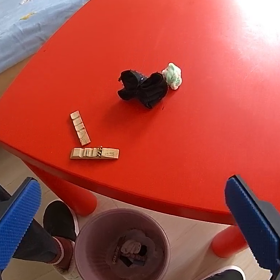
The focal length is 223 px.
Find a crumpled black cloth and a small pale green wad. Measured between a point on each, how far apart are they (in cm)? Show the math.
Crumpled black cloth: at (144, 89), depth ~ 26.7 cm
Small pale green wad: at (173, 75), depth ~ 29.2 cm
Offset across the image ~ 4.6 cm
Depth offset = 29.2 - 26.7 = 2.5 cm
Straight-line distance = sqrt(offset across the image**2 + depth offset**2) = sqrt(4.6**2 + 2.5**2) = 5.2 cm
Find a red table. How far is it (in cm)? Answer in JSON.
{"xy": [233, 34], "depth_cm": 35.6}
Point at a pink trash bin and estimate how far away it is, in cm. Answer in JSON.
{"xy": [122, 253], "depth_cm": 55.5}
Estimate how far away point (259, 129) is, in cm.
23.5
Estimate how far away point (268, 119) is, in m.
0.240
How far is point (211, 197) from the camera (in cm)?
20.1
